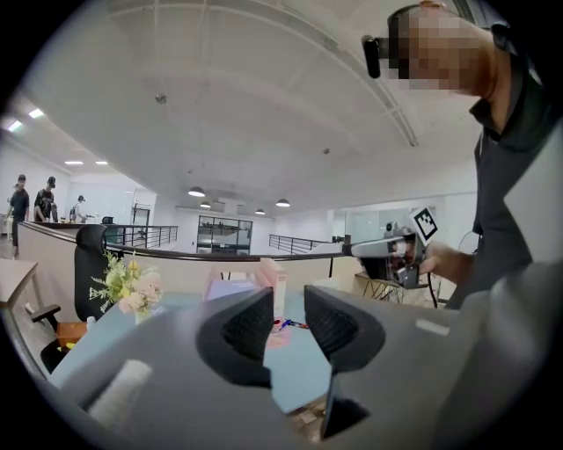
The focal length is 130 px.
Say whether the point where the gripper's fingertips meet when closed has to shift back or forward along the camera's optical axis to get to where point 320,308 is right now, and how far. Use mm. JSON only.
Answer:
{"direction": "back", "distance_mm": 21}

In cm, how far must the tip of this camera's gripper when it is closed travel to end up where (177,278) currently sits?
97.0

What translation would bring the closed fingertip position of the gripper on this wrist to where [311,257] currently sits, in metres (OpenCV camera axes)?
(0.281, 0.296, 1.147)

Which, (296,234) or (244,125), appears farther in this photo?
(296,234)

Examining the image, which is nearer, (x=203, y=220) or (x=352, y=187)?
(x=352, y=187)

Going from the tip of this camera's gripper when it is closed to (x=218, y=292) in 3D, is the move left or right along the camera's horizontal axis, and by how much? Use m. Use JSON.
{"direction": "left", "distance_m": 0.231}

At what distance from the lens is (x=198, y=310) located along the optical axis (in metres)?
0.058

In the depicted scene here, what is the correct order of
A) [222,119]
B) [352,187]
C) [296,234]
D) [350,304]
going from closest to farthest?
[350,304] → [222,119] → [352,187] → [296,234]

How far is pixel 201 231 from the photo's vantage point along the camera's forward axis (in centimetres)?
617.3

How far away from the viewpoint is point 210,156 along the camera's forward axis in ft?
11.539

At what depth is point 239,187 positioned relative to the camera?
227.96 inches

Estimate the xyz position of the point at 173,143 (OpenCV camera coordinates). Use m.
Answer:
(-2.945, -2.119, 2.677)

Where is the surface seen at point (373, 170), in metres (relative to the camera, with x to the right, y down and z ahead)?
(2.556, -1.453, 3.158)

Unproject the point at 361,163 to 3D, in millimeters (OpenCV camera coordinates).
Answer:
(2360, -1737, 3451)

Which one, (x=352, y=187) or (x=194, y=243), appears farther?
(x=194, y=243)

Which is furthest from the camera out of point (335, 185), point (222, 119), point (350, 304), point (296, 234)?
point (296, 234)

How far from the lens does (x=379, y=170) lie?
3.015 m

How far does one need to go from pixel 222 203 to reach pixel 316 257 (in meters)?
6.320

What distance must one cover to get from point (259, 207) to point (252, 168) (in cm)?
271.7

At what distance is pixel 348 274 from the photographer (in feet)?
4.826

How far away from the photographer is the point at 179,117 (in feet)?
6.444

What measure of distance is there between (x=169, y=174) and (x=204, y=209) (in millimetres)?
2782

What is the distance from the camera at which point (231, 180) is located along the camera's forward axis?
5.183 meters

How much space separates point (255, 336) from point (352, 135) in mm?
3780

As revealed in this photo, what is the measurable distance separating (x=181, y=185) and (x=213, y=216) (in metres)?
2.222

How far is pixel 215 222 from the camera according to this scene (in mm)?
6374

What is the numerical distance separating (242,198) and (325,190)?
4.169 m
